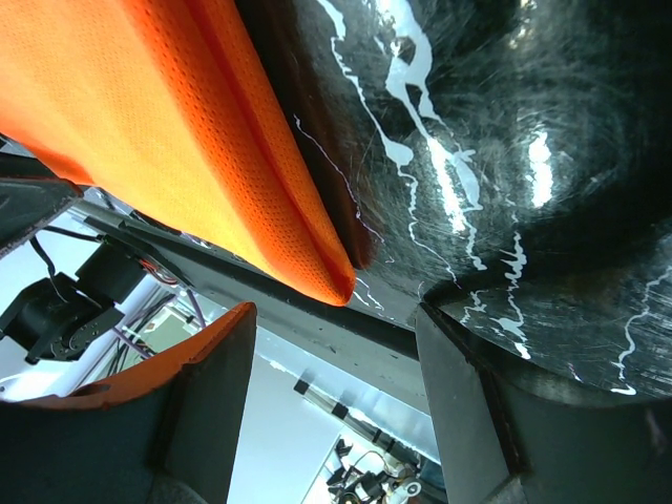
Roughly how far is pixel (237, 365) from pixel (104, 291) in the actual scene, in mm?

421 millimetres

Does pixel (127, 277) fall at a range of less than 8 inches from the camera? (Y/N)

N

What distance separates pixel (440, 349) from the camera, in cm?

11.5 centimetres

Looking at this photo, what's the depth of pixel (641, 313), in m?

0.086 metres

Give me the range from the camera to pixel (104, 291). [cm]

46.7 centimetres

